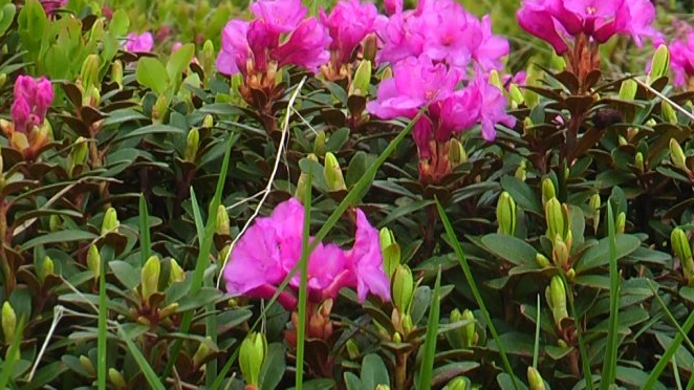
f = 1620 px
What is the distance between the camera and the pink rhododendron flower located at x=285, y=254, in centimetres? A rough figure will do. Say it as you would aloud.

Fifty centimetres

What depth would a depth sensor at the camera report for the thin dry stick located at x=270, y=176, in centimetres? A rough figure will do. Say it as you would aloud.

Fifty-six centimetres

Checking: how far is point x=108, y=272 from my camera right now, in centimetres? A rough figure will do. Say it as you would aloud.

Fifty-three centimetres

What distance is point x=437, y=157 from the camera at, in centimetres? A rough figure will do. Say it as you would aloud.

Fifty-six centimetres

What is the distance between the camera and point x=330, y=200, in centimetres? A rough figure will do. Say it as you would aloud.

Fifty-five centimetres

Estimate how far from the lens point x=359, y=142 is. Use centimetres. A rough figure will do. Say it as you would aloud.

Sixty centimetres

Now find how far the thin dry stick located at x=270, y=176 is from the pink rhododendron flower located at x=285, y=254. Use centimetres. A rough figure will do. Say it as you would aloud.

Six centimetres

